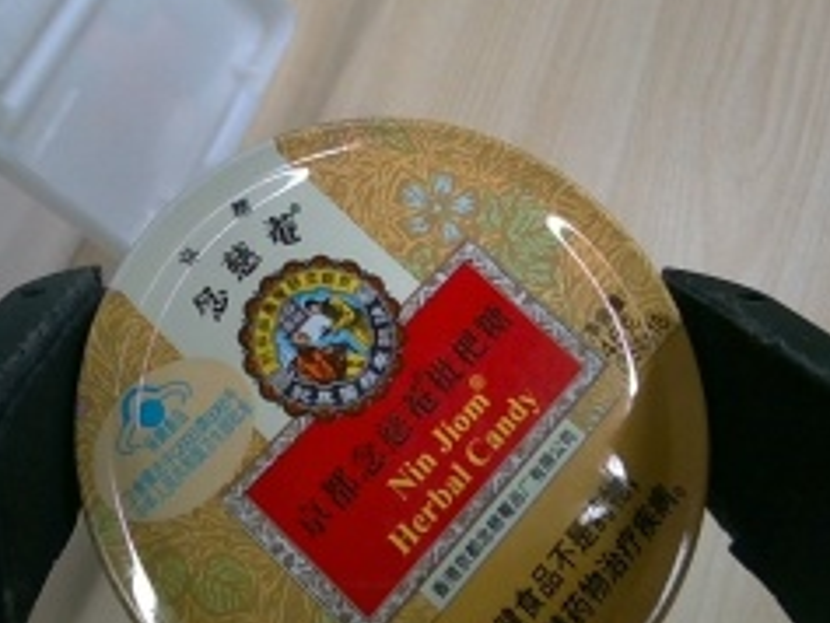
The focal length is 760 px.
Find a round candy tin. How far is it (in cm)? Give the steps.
Pixel: (397, 456)
Opposite edges: (82, 404), (702, 404)
Size in the image = 702 − 82 = 620 px
Physical size ≈ 6.5 cm
Distance = focal length × physical size ÷ size in the image = 760 × 6.5 ÷ 620 = 8.0 cm
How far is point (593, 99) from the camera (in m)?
0.24
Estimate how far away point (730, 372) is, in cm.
8.3
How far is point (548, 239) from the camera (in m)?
0.08
